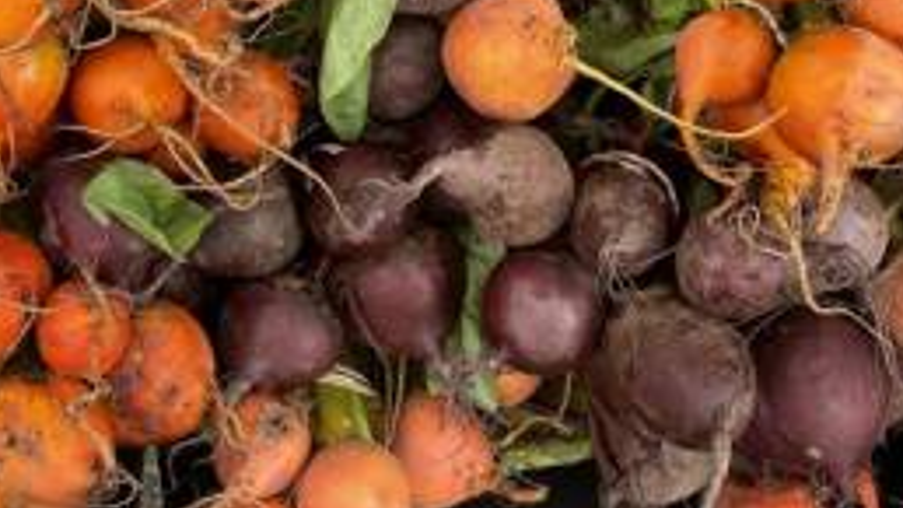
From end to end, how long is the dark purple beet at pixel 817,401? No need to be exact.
approximately 0.07 metres

